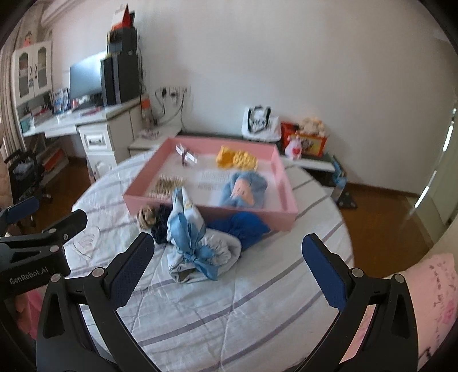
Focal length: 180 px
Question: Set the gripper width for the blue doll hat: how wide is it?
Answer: 7.5 cm

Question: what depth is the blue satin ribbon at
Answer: 17.5 cm

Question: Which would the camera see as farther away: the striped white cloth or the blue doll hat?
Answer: The blue doll hat

